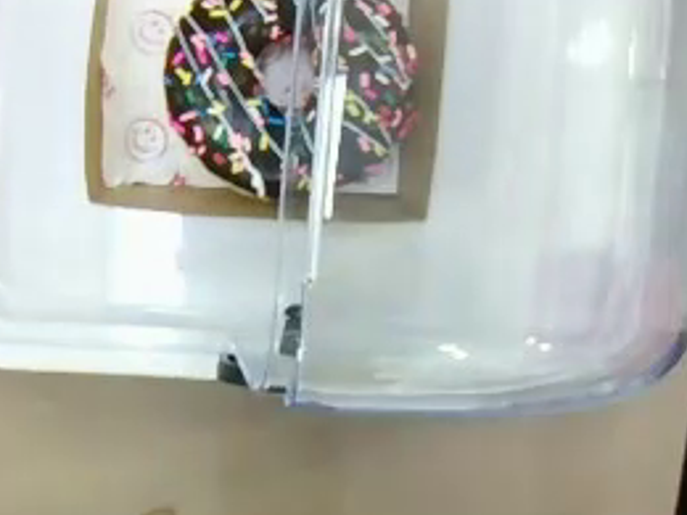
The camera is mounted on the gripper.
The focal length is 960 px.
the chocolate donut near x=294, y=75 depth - 35.3 cm.
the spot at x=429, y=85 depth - 37.1 cm.
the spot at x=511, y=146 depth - 39.9 cm.
